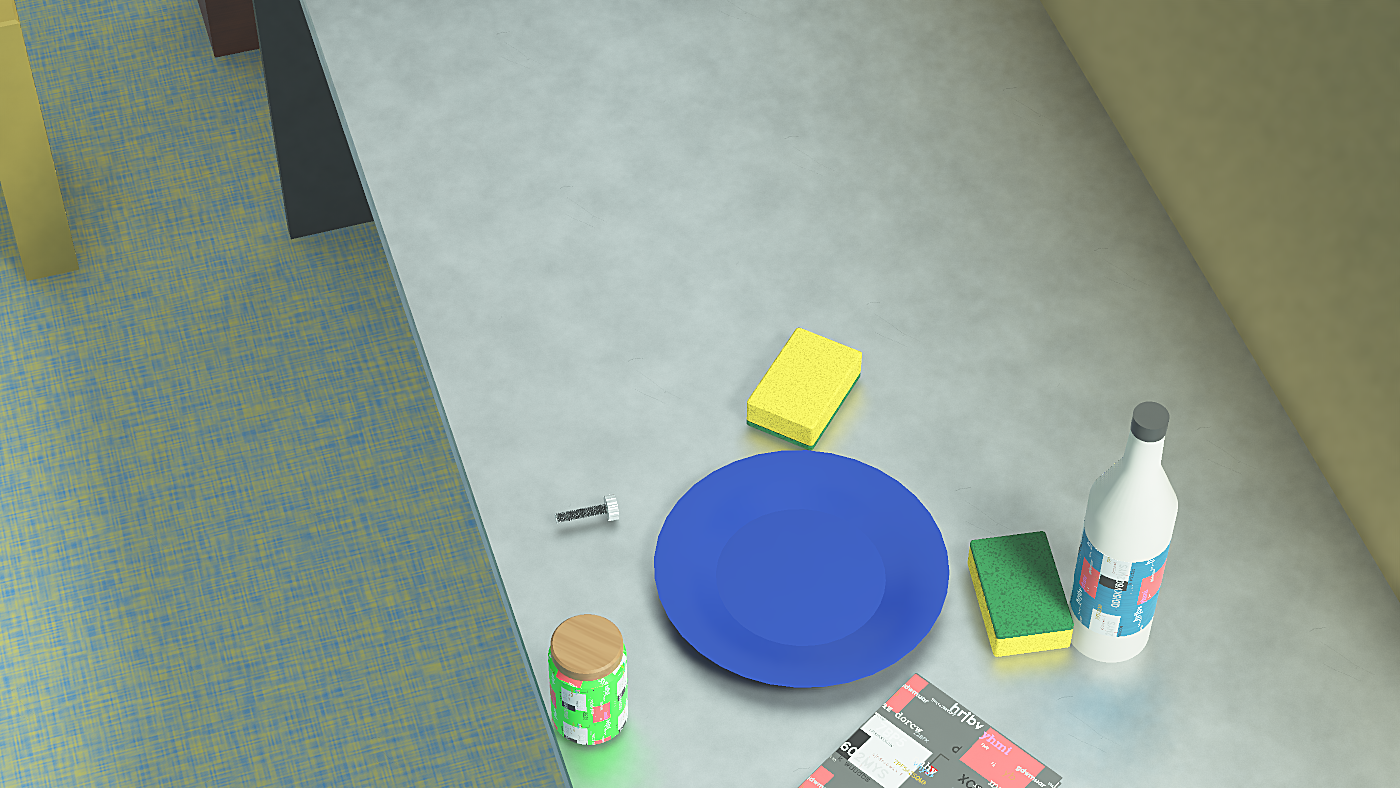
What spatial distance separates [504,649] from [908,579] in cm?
103.7

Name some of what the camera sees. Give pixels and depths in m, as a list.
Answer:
- plate [801, 568]: 2.520 m

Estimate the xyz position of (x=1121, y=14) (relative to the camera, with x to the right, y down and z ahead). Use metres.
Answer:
(0.433, -0.390, 2.817)

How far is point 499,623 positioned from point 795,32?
901mm

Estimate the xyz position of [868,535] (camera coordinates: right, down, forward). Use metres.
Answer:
(0.156, 0.131, 2.545)

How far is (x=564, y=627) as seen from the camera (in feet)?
7.684

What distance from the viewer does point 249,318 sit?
12.435 ft

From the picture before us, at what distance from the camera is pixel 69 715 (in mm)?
3366

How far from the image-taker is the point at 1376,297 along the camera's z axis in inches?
94.75

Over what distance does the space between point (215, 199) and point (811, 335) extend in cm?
152.4

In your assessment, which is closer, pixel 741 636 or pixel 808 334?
pixel 741 636

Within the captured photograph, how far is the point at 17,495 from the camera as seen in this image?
11.767 feet

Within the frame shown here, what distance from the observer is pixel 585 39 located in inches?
117.57

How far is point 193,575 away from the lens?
11.499 feet

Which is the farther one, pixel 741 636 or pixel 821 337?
pixel 821 337

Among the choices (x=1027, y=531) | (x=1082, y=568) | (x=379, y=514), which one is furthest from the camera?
(x=379, y=514)

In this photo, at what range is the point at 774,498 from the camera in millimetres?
2568

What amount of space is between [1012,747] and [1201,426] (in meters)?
0.428
